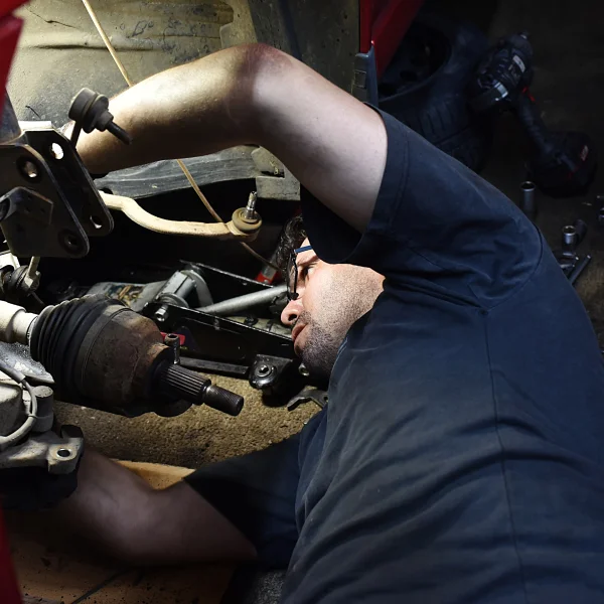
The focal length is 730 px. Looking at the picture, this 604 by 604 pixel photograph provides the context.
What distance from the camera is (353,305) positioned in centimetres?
120

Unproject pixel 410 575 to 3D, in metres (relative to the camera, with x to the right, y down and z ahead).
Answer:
(0.13, 0.32, 0.85)

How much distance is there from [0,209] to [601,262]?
1.87 meters

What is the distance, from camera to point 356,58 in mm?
1732

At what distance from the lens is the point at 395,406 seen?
92 centimetres

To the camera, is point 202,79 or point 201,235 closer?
point 202,79

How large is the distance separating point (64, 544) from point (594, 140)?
2.21 metres

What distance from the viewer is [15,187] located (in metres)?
0.73

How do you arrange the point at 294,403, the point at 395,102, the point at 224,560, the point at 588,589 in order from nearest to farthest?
the point at 588,589, the point at 224,560, the point at 294,403, the point at 395,102

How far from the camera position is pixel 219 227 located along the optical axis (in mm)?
1406

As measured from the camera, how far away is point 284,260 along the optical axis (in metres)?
1.87

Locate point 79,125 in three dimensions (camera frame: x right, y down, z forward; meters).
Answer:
(-0.24, -0.19, 0.77)

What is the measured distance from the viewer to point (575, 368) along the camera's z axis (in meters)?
0.93

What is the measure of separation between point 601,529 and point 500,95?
1.65 meters

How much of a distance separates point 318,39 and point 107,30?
1.93 feet

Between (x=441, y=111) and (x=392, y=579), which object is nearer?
(x=392, y=579)

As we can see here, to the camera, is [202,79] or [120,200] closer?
[202,79]

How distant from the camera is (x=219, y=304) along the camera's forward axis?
6.07 feet

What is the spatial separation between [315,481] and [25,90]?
1.44 m

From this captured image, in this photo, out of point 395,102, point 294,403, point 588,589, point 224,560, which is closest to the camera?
point 588,589

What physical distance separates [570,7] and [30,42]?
2.28 m

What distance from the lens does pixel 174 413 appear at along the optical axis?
0.99 meters

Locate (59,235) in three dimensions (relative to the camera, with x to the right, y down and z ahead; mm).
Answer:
(-262, -72, 786)
